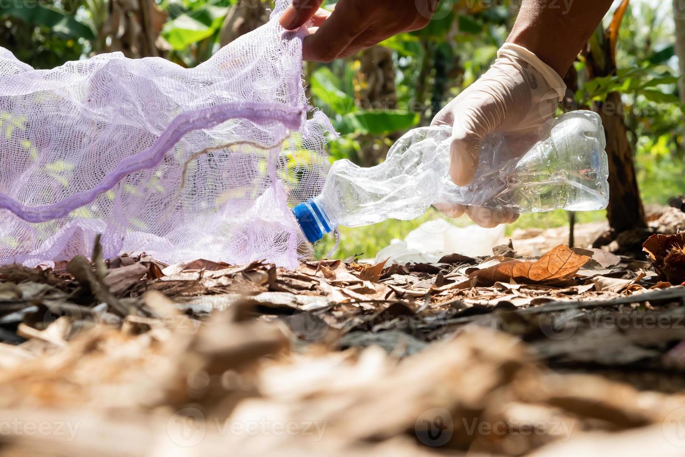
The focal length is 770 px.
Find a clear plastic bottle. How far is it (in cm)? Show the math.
Location: (492, 182)
Edges: (292, 210), (605, 157)
Span in the image = sqrt((605 - 292)^2 + (210 - 157)^2) = 317 px
Actual span: about 24.5 cm
Distance from the camera = focal length * actual span / span in the image = 770 * 24.5 / 317 = 59.5 cm
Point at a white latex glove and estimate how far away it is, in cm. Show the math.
Location: (503, 112)
Edges: (448, 214), (533, 54)
Span in the image = sqrt((533 - 448)^2 + (214 - 54)^2) = 181 px
Actual span: about 12.4 cm
Distance from the camera = focal length * actual span / span in the image = 770 * 12.4 / 181 = 52.8 cm
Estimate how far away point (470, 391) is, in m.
0.29
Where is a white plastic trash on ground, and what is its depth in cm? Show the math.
Location: (441, 242)
Edges: (376, 254), (503, 233)
Span in the image = sqrt((503 - 376)^2 + (254 - 233)^2) = 129 px
Actual span: about 11.9 cm
Distance from the camera = focal length * actual span / span in the image = 770 * 11.9 / 129 = 71.0 cm
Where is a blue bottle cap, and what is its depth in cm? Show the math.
Location: (311, 220)
Edges: (302, 203), (321, 238)
Span in the image = sqrt((321 - 302)^2 + (238 - 203)^2) = 40 px
Actual span: about 2.7 cm
Distance from the camera = focal length * actual span / span in the image = 770 * 2.7 / 40 = 52.0 cm
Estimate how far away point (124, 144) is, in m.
0.50
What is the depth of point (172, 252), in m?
0.50
